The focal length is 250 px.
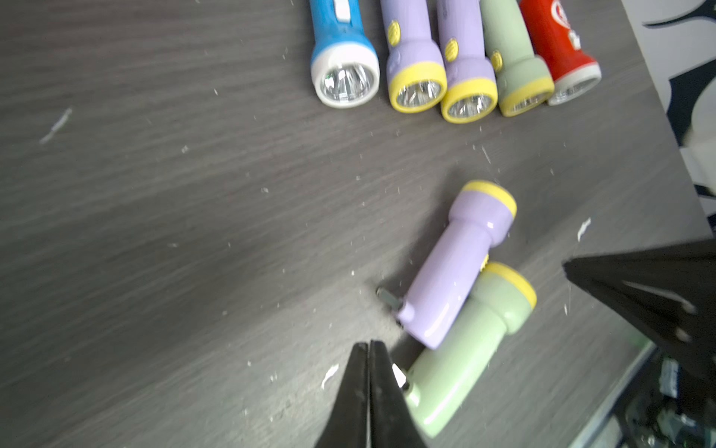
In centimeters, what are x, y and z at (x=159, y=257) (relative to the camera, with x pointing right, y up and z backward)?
(-12.2, -2.4, -14.8)

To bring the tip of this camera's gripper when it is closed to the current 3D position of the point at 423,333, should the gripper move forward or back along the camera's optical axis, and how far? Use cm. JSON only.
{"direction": "forward", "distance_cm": 7.0}

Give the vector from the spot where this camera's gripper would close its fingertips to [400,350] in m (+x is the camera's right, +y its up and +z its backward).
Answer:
(0.027, -0.046, -0.096)

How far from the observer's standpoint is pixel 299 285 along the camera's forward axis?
17.2 cm

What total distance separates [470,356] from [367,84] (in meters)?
0.191

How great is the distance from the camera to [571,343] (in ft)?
0.839

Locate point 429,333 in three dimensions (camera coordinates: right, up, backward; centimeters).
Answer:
(4.3, -7.3, -16.6)

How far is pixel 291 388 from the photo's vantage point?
0.533 ft

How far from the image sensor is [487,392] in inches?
8.41

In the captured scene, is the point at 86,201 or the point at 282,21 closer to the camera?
the point at 86,201

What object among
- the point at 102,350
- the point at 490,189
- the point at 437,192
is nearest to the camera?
the point at 102,350

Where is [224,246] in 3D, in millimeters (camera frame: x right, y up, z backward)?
(-90, -19, -160)

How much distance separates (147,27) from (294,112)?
0.100m

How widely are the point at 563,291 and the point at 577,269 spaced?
10.3 cm

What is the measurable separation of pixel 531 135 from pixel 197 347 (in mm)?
347

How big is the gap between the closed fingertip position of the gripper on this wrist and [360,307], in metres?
0.090

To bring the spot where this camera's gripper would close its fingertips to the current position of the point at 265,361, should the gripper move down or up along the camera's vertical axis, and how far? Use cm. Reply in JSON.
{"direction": "down", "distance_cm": 3.7}

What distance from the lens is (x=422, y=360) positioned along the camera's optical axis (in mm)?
171

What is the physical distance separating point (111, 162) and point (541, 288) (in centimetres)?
35.5

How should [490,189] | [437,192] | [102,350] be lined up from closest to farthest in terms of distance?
[102,350]
[490,189]
[437,192]

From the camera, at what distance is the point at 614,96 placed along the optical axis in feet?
1.138

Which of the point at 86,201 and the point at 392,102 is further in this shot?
the point at 392,102

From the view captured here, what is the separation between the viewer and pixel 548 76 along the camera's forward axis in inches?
8.88

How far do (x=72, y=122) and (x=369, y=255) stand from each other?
194 millimetres

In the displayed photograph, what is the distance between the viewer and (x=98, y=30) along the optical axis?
0.152m

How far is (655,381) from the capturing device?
0.918 ft

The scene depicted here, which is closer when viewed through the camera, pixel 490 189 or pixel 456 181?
pixel 490 189
